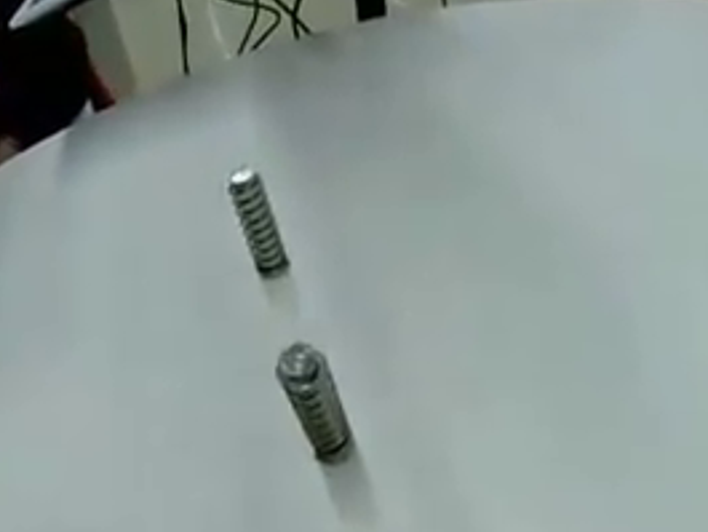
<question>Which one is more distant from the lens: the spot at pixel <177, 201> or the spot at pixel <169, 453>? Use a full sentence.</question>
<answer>In terms of distance to the camera, between the spot at pixel <177, 201> and the spot at pixel <169, 453> the larger belongs to the spot at pixel <177, 201>.</answer>
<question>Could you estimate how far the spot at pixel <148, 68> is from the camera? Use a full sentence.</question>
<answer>From the lens, the spot at pixel <148, 68> is about 251.1 cm away.</answer>
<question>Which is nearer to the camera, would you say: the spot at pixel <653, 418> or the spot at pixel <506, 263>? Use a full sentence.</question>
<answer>Between the spot at pixel <653, 418> and the spot at pixel <506, 263>, the one more in the foreground is the spot at pixel <653, 418>.</answer>
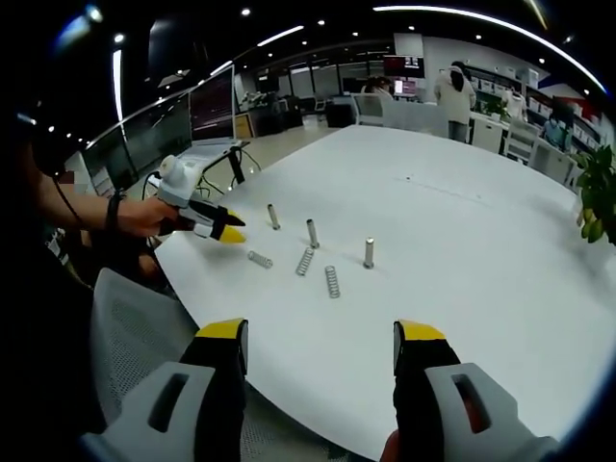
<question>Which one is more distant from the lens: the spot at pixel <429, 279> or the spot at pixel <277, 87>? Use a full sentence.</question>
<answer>In terms of distance to the camera, between the spot at pixel <429, 279> and the spot at pixel <277, 87> the larger belongs to the spot at pixel <277, 87>.</answer>
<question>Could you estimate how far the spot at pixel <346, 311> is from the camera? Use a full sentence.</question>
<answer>From the lens, the spot at pixel <346, 311> is about 27.0 cm away.</answer>
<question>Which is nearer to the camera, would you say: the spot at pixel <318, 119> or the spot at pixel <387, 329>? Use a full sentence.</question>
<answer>Between the spot at pixel <318, 119> and the spot at pixel <387, 329>, the one more in the foreground is the spot at pixel <387, 329>.</answer>
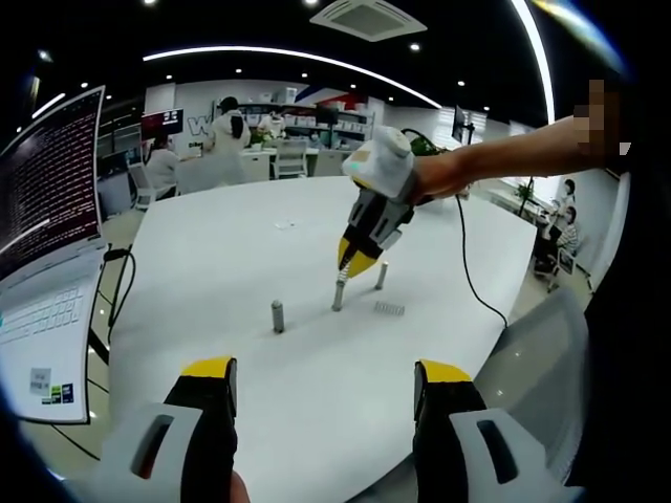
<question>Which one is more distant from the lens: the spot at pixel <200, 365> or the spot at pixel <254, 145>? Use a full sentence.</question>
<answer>In terms of distance to the camera, between the spot at pixel <200, 365> and the spot at pixel <254, 145> the larger belongs to the spot at pixel <254, 145>.</answer>
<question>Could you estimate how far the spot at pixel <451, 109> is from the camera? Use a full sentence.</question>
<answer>From the lens, the spot at pixel <451, 109> is about 438.4 cm away.</answer>
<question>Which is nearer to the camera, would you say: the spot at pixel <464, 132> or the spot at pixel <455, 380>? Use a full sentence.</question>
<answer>Between the spot at pixel <464, 132> and the spot at pixel <455, 380>, the one more in the foreground is the spot at pixel <455, 380>.</answer>
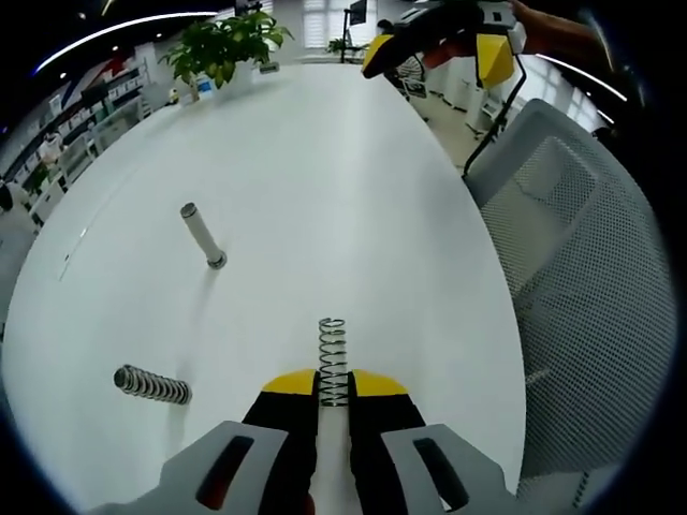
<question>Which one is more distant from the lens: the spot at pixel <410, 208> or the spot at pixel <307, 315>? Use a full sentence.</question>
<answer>In terms of distance to the camera, between the spot at pixel <410, 208> and the spot at pixel <307, 315> the larger belongs to the spot at pixel <410, 208>.</answer>
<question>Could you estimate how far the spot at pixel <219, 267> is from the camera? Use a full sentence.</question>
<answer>From the lens, the spot at pixel <219, 267> is about 16.2 cm away.</answer>
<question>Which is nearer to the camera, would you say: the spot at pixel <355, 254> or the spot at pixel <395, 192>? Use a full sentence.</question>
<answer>Between the spot at pixel <355, 254> and the spot at pixel <395, 192>, the one more in the foreground is the spot at pixel <355, 254>.</answer>
